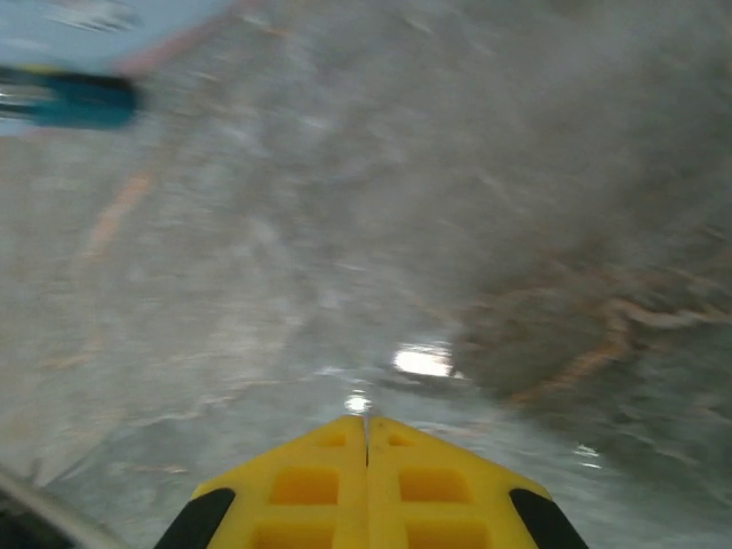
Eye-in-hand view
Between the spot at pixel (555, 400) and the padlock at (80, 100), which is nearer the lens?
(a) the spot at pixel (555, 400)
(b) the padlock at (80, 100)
(a)

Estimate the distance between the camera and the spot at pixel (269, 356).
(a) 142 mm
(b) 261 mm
(a)

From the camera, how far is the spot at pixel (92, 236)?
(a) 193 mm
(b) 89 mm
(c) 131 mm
(a)

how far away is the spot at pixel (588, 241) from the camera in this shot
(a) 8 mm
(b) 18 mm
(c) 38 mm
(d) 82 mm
(d)

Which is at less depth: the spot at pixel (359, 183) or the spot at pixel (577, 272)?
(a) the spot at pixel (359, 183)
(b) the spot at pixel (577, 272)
(b)

